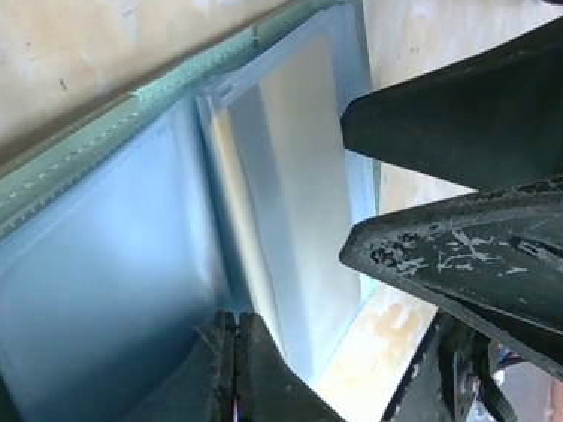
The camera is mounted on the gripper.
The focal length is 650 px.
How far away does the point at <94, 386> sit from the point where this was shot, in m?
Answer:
0.110 m.
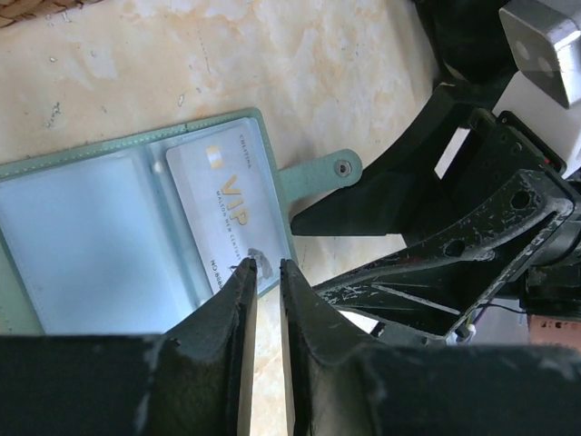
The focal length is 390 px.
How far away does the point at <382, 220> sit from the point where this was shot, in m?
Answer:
0.254 m.
